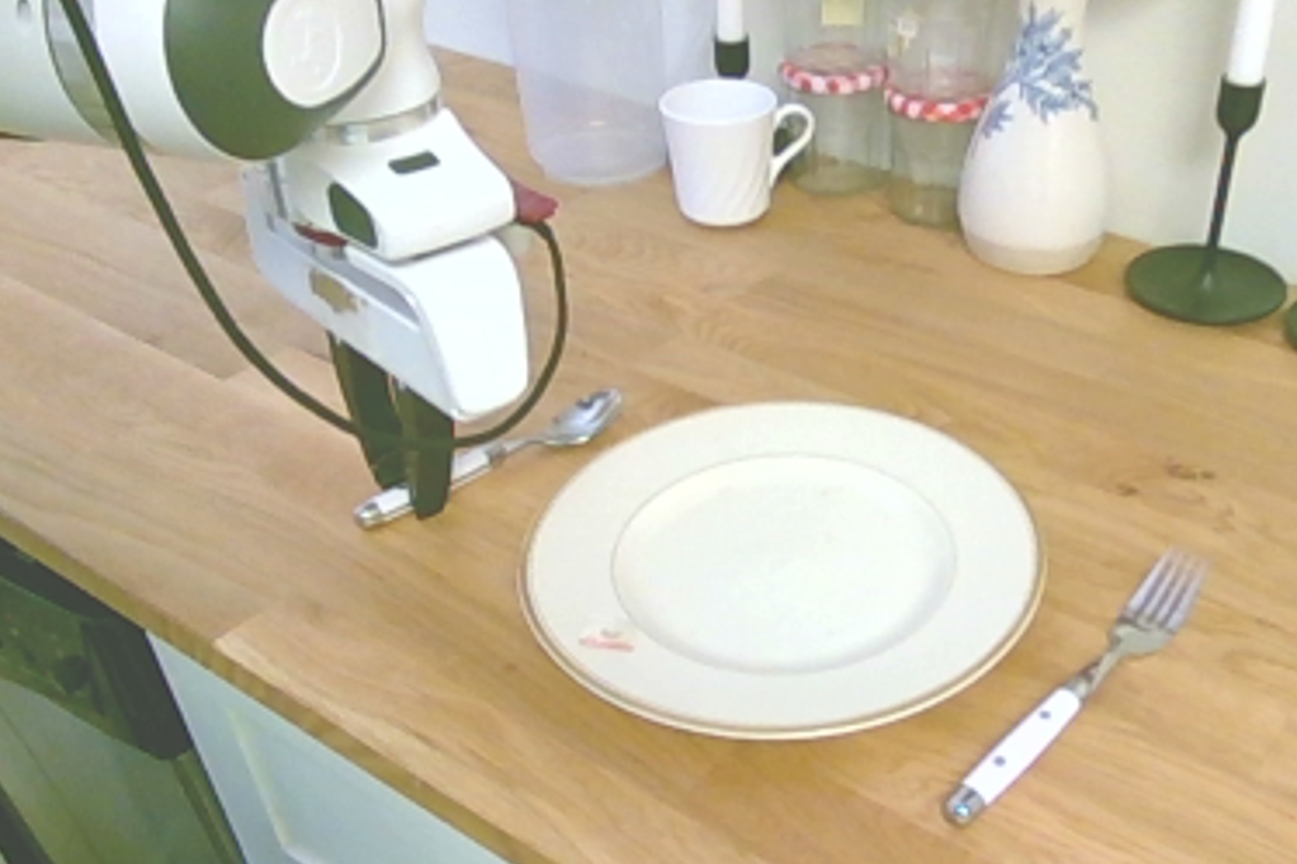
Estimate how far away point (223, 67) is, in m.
0.46
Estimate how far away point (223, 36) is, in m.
0.46
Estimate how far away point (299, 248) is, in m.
0.66
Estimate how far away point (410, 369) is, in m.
0.62
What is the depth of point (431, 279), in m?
0.57
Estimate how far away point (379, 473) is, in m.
0.73
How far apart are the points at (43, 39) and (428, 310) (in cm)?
16.5
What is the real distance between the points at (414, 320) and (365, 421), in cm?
12.9
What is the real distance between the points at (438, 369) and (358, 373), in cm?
11.6
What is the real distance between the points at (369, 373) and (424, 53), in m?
0.18
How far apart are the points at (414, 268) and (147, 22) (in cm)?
14.2
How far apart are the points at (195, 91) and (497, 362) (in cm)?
17.2
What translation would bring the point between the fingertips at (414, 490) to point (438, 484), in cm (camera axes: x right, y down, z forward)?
2.2, -0.3, -3.1
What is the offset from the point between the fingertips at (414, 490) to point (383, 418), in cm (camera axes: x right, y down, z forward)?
-1.3, -3.8, -1.1
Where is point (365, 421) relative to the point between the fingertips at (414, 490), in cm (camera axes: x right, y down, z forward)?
-2.0, -3.6, -1.8
